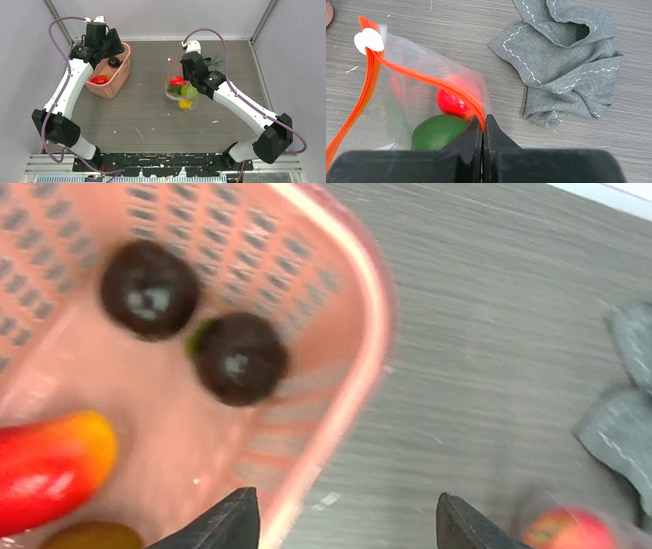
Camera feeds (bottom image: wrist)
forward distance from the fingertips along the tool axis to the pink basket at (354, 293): 143 millimetres
